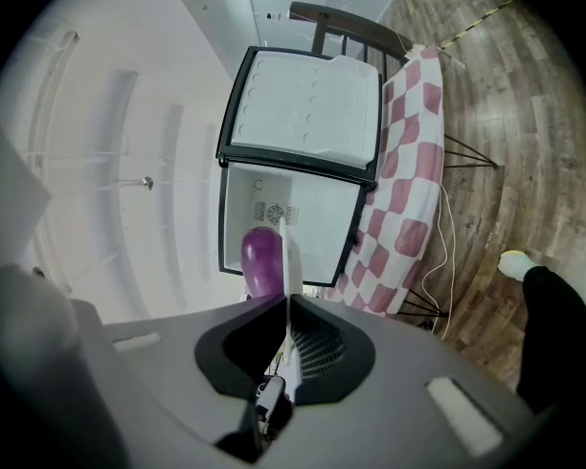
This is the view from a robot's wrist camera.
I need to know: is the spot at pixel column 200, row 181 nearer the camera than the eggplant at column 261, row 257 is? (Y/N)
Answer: N
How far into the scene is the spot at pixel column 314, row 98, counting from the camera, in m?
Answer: 0.321
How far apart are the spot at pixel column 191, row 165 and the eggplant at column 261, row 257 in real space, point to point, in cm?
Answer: 418.7
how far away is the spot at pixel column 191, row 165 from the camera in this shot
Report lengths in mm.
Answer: 2960
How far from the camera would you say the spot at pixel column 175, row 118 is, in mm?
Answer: 2101
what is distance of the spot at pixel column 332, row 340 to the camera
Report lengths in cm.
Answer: 6.9
